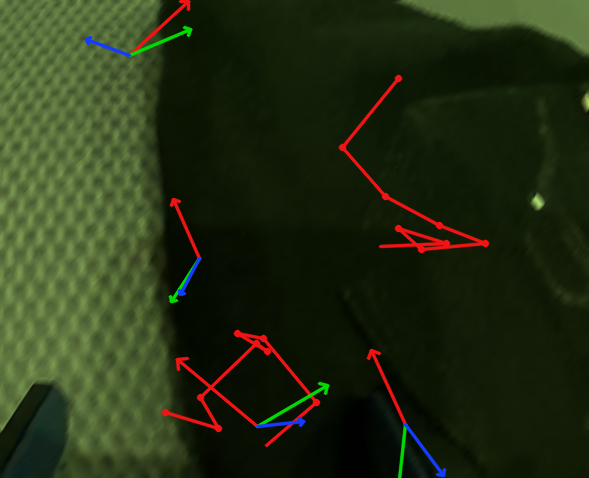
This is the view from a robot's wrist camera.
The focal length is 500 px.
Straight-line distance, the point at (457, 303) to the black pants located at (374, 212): 33 mm.
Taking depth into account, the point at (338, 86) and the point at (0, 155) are 106 mm apart.
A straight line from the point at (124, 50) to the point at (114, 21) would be 18 mm long.
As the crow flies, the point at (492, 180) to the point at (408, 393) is 71 mm.
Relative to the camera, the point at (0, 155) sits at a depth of 136 mm.
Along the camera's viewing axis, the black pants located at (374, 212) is 135 mm out.
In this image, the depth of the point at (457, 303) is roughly 131 mm.
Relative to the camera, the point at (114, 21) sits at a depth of 172 mm.
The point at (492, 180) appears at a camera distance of 148 mm.
